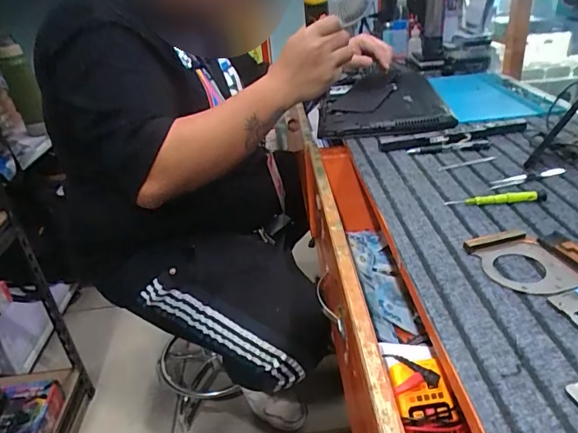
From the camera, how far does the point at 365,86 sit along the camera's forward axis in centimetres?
103.7

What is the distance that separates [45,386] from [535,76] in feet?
5.054

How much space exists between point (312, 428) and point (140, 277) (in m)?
0.621

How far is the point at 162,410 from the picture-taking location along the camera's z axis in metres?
1.246

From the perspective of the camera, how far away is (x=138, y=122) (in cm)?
64.9

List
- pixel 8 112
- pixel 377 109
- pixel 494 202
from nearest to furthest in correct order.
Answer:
pixel 494 202 < pixel 377 109 < pixel 8 112

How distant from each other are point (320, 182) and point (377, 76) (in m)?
0.528

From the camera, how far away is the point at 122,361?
1.451 m

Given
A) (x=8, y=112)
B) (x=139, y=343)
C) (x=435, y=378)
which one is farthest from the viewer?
(x=8, y=112)

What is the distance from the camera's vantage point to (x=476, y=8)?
3.712 ft

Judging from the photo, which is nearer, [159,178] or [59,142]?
[159,178]

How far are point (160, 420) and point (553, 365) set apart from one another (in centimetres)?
114.0

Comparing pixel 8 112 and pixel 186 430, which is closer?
pixel 186 430

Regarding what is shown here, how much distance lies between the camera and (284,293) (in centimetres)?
74.2

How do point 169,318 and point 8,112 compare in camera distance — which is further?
point 8,112

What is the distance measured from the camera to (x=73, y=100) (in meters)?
0.692

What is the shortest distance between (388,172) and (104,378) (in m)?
1.201

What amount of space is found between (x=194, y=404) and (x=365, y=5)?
128.0 centimetres

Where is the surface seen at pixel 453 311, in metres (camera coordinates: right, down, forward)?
(0.151, 0.087, 0.399)

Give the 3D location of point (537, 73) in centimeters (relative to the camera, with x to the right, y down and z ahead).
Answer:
(70.2, -40.4, 122.1)

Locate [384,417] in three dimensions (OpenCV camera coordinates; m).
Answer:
(0.069, 0.144, 0.317)

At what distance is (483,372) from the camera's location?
0.338 metres

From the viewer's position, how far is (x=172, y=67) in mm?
784
